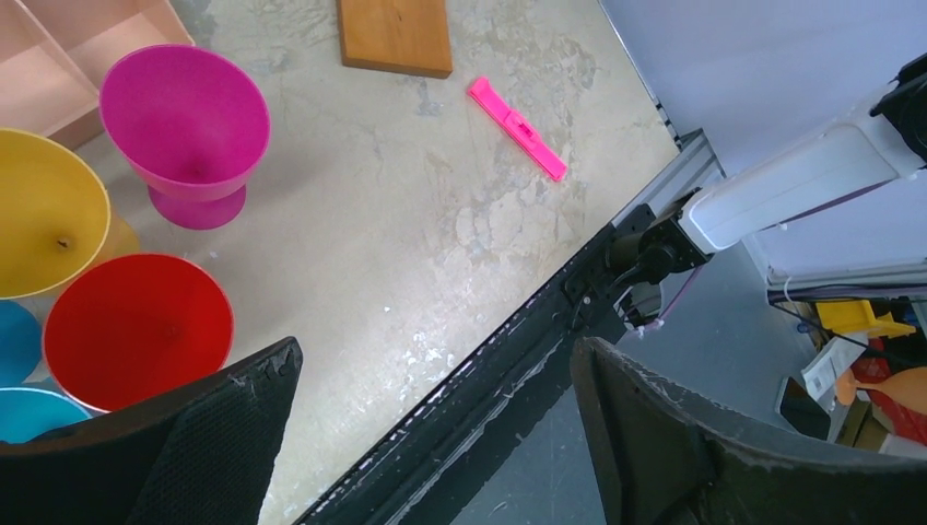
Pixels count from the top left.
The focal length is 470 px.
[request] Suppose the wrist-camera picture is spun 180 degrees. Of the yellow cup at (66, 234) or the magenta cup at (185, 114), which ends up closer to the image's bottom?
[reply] The magenta cup
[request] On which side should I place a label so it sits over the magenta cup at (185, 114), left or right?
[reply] Left
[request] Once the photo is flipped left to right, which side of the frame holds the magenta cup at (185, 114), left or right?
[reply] Right
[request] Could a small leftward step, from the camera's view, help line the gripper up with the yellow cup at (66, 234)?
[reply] Yes
